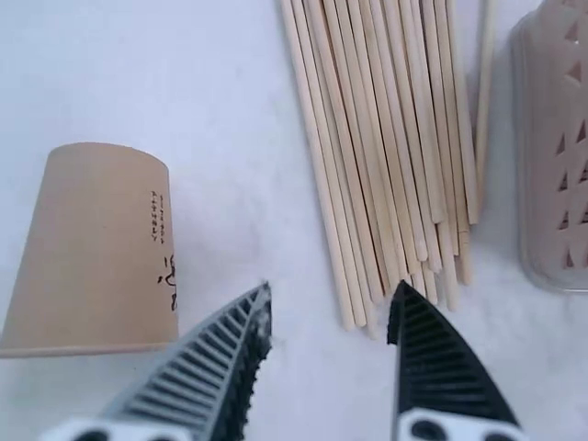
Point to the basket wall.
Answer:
(556, 148)

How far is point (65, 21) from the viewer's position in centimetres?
24.1

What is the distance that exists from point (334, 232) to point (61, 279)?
0.12 meters

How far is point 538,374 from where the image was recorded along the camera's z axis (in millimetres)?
188

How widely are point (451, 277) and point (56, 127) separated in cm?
22.3

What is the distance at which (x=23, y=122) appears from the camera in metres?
0.23

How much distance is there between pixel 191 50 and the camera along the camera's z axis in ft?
0.75

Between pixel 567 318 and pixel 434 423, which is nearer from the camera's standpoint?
pixel 434 423

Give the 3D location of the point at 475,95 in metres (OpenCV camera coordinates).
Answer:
(0.090, -0.063, 0.209)

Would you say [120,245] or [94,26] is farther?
[94,26]

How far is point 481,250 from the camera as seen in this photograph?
198mm

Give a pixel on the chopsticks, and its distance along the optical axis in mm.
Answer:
(386,148), 206 mm

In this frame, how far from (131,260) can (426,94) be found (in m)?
0.16

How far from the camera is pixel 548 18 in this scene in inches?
7.22

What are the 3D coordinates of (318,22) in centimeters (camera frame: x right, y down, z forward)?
(1.2, -10.4, 21.8)

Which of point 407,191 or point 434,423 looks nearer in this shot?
point 434,423

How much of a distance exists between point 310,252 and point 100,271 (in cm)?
9.6

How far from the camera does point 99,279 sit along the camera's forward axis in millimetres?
147

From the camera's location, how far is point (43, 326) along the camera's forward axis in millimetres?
138
